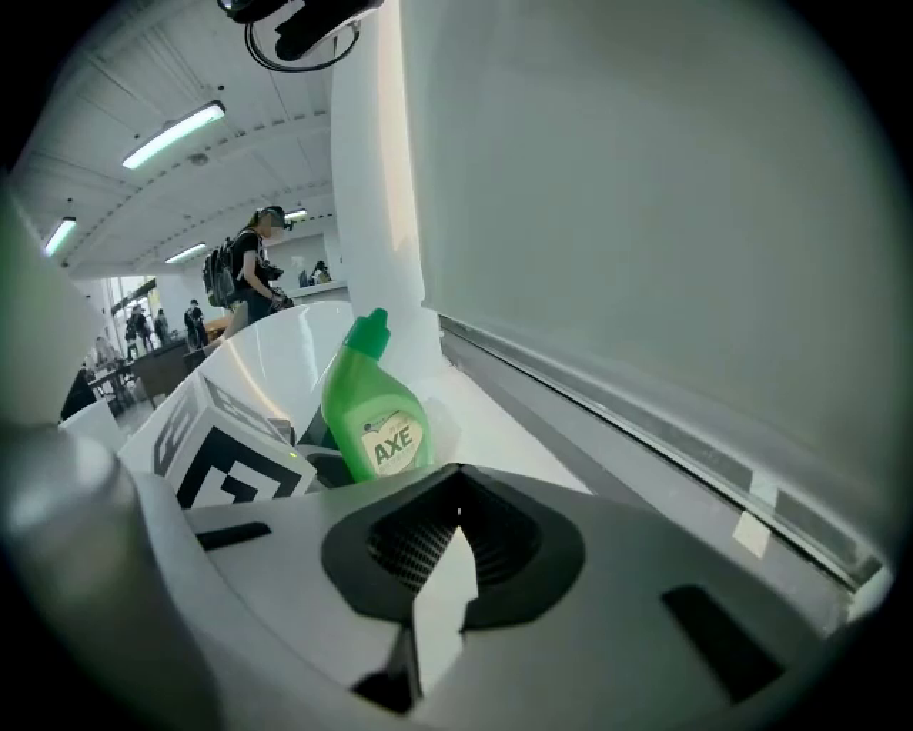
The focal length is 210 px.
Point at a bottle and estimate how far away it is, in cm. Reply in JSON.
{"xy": [375, 420], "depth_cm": 16.0}
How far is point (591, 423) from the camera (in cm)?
27.8
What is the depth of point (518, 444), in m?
0.325
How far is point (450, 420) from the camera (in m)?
0.408
